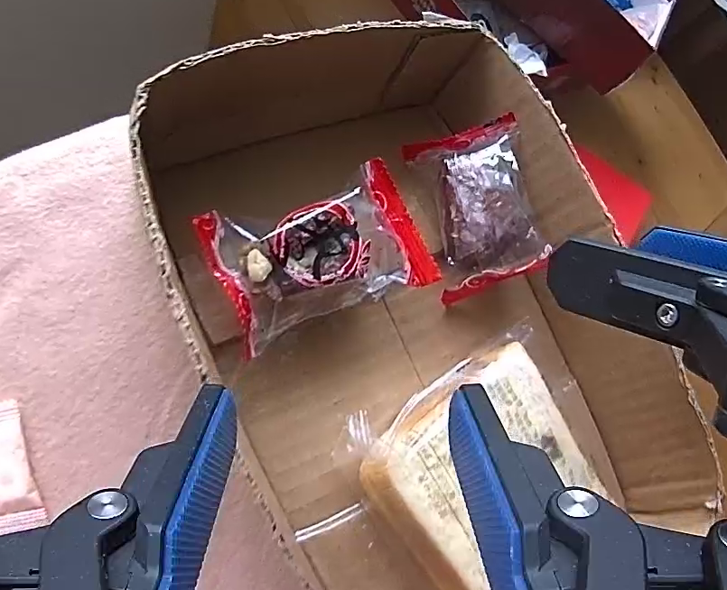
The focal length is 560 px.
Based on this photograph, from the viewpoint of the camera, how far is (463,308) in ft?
0.829

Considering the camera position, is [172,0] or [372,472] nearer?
[372,472]

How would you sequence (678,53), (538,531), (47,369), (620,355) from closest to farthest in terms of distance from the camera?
(538,531), (47,369), (620,355), (678,53)

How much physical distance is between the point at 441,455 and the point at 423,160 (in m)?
0.131

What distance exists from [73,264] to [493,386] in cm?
16.9

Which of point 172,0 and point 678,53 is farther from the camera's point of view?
point 678,53

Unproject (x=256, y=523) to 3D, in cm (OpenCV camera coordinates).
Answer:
(-4.1, 8.9, 19.9)

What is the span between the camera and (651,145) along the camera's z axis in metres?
0.761

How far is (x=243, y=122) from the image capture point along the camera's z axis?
0.221m

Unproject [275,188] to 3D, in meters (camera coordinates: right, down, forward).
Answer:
(-0.038, -0.046, 0.236)

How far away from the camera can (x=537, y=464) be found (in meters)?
0.092

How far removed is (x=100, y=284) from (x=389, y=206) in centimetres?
12.0

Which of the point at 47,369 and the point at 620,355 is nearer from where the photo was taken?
the point at 47,369

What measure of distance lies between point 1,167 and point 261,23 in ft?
1.879

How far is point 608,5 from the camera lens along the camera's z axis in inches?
20.05

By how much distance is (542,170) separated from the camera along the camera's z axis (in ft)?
0.785

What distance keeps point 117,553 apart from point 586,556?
0.222 feet

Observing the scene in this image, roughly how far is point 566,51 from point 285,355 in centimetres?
56.3

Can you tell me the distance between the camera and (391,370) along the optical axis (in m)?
0.232

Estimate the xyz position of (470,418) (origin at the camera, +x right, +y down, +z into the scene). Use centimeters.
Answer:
(2.1, 2.4, 10.7)

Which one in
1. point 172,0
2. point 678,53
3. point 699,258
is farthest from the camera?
point 678,53

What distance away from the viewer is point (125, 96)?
0.860 metres

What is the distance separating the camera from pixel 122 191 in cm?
21.6
